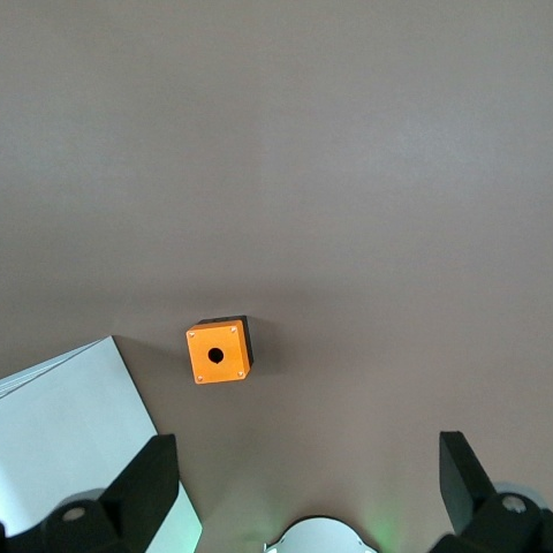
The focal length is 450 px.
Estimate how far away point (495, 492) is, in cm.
11.5
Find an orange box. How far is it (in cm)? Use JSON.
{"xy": [218, 342], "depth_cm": 60.8}
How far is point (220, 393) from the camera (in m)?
0.69
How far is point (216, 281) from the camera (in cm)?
65.6
